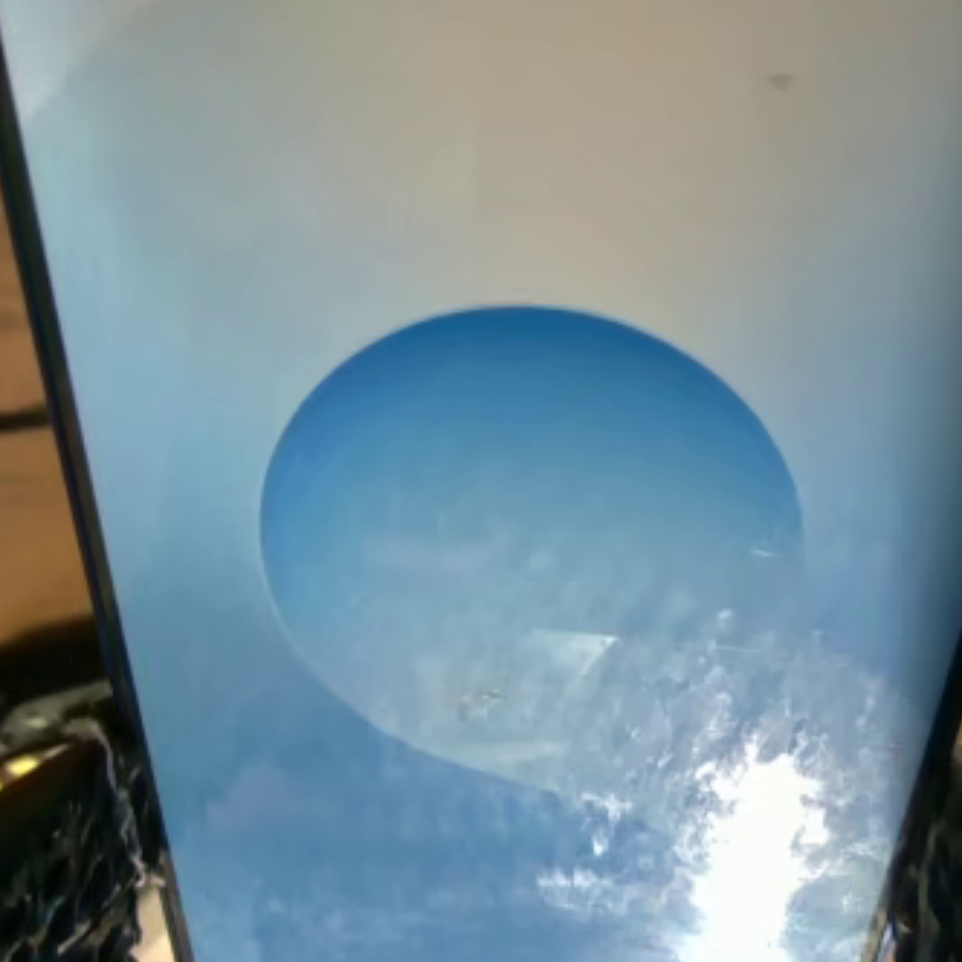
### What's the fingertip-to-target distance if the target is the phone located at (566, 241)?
About 2.2 in from the phone located at (566, 241).

